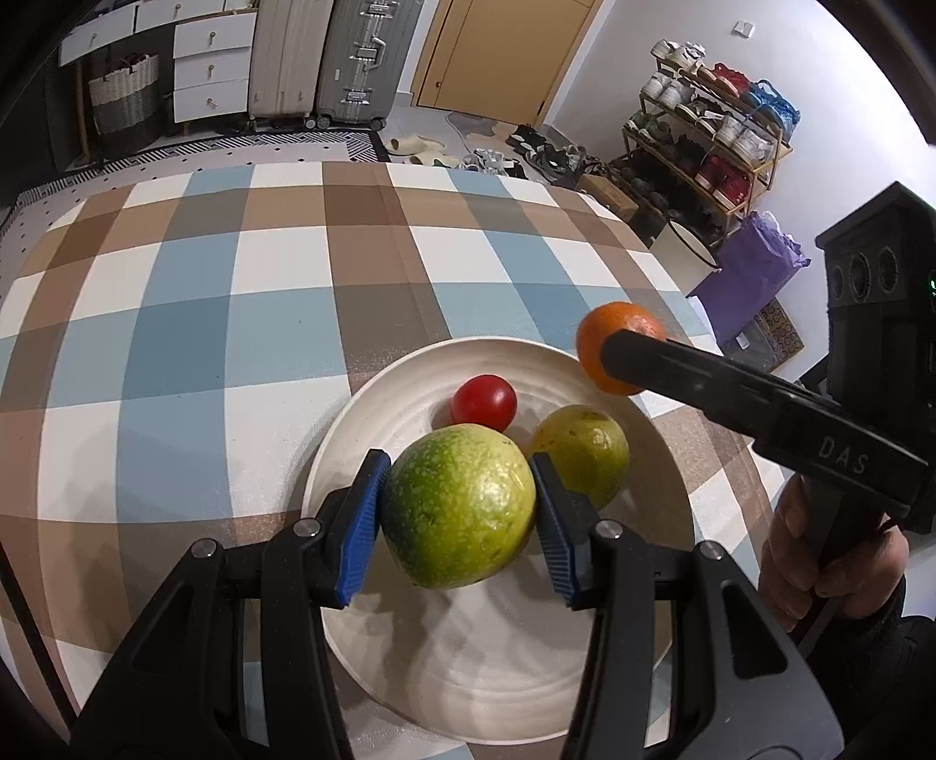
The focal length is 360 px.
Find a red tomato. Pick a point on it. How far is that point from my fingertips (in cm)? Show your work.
Where the fingertips would meet: pixel (457, 460), depth ≈ 13.1 cm
Red tomato: pixel (485, 401), depth ≈ 15.6 cm
Forward = object depth − fingertip depth = 15.6 − 13.1 = 2.5 cm
Right of the fingertips ≈ 1.2 cm
Down from the fingertips ≈ -1.9 cm
Distance = √(forward² + right² + down²) = √(2.5² + 1.2² + (-1.9)²) = 3.4 cm
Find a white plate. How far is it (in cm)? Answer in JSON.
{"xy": [410, 660], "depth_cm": 10.6}
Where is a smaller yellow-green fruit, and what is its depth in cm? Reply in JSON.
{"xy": [585, 453], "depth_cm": 13.8}
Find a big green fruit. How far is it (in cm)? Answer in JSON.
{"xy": [459, 505], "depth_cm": 8.7}
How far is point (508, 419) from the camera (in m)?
0.160
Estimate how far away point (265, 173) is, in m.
0.256
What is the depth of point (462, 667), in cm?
11.1
